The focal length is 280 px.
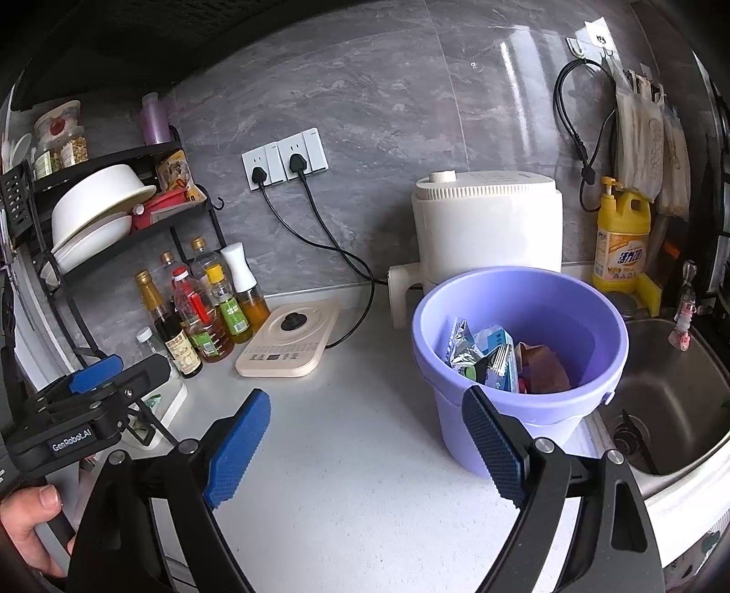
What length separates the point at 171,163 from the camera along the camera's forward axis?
0.46m

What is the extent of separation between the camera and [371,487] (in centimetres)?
27.1

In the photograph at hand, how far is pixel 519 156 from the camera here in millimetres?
406

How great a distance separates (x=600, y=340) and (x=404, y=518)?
0.26 metres

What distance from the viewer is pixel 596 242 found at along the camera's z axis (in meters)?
0.42

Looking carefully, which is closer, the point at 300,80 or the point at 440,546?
the point at 440,546

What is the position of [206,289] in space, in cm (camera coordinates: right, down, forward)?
(-34.1, -5.0, 53.6)

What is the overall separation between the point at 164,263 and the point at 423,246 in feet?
1.86

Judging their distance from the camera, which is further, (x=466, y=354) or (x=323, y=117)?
(x=323, y=117)

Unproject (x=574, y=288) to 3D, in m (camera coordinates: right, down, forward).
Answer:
(0.217, -0.025, 0.231)

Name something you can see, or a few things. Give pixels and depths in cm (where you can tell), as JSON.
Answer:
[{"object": "white countertop", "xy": [365, 456], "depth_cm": 30.9}, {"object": "black dish rack", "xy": [122, 249]}, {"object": "steel sink", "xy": [675, 402]}, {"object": "purple bucket", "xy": [539, 411], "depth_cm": 13.6}]

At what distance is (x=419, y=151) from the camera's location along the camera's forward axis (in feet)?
1.45

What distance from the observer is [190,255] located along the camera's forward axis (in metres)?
0.63

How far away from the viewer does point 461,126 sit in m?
0.40

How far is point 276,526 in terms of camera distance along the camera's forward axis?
0.783ft

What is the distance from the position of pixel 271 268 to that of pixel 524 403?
599 mm

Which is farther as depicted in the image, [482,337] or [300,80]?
[300,80]

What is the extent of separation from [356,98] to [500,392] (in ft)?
1.69
